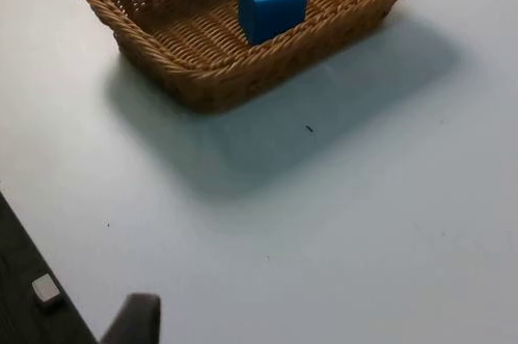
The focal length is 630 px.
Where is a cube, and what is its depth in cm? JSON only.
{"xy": [271, 2], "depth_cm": 56.3}
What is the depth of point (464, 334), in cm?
41.6
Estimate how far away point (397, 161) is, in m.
0.519
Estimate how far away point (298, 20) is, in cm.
58.4
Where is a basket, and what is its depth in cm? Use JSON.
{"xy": [207, 75], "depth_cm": 49.2}
